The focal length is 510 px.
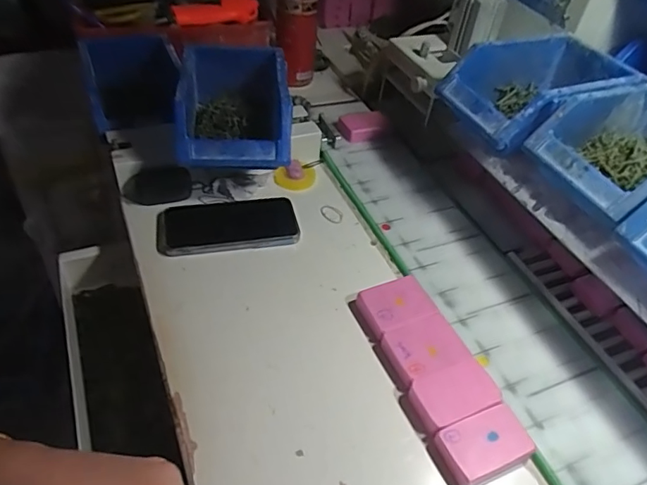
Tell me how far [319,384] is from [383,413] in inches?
2.35

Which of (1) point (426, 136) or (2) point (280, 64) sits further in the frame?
(1) point (426, 136)

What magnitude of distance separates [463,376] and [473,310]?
90mm

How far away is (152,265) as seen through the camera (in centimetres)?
52.0

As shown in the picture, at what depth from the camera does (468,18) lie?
0.657 meters

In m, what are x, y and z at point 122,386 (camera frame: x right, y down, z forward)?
(-0.212, 0.152, 0.539)

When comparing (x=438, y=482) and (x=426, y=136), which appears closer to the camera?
(x=438, y=482)

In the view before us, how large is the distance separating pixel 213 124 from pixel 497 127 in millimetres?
320

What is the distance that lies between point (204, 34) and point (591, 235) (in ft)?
2.048

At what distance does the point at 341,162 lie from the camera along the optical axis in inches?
26.72

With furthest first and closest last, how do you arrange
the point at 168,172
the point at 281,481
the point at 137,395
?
the point at 168,172 → the point at 137,395 → the point at 281,481

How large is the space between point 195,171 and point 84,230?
0.312 metres

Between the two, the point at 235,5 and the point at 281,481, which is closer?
the point at 281,481

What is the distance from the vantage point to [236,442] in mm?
410

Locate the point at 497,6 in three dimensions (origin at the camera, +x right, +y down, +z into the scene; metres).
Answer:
(0.223, -0.303, 0.656)

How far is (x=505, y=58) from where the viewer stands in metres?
0.572

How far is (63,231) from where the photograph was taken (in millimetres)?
818

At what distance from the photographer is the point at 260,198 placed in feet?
2.047

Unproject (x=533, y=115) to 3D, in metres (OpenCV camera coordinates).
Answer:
(0.203, -0.124, 0.495)

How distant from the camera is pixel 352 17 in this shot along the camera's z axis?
1067 mm

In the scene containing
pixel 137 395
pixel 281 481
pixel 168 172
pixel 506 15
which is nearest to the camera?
pixel 281 481

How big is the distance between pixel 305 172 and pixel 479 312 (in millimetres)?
277

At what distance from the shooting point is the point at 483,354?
18.88 inches
